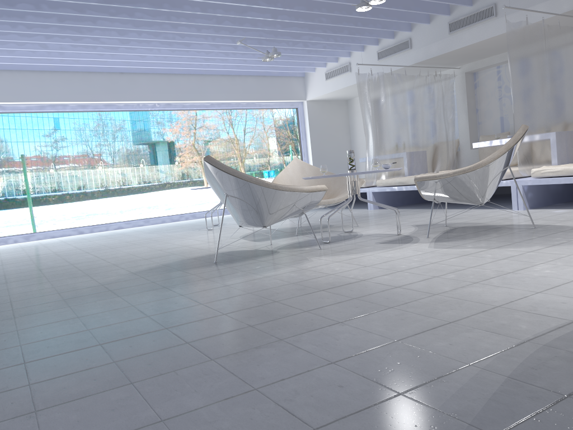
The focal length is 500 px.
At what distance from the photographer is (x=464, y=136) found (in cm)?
777

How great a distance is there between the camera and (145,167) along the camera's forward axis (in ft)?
32.1

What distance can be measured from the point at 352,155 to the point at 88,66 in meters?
5.23

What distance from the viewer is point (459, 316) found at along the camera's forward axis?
5.72 feet

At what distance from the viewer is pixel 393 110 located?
701 cm

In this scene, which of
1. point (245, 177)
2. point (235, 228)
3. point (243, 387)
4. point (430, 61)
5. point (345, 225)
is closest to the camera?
point (243, 387)

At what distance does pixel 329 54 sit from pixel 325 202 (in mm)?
4195

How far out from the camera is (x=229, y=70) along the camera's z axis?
8710mm

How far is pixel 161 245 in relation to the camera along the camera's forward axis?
498cm

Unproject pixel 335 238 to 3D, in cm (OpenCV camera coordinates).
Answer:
(41, 20, 419)

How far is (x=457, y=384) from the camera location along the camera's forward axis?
121 cm

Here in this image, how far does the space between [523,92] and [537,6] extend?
1327mm

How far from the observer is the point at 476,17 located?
618 centimetres

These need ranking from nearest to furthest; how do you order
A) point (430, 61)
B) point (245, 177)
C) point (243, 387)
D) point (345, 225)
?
1. point (243, 387)
2. point (245, 177)
3. point (345, 225)
4. point (430, 61)

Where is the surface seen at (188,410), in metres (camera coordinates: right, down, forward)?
(-0.24, 0.48, 1.21)

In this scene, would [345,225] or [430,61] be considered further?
[430,61]

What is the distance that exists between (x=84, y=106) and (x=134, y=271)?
5106 millimetres

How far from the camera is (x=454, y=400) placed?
1132mm

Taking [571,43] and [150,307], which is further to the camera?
[571,43]

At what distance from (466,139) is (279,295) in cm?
631

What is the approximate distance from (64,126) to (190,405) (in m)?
8.90

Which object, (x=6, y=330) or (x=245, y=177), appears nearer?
(x=6, y=330)

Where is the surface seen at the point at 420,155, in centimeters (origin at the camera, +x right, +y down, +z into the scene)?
(197, -87, 731)
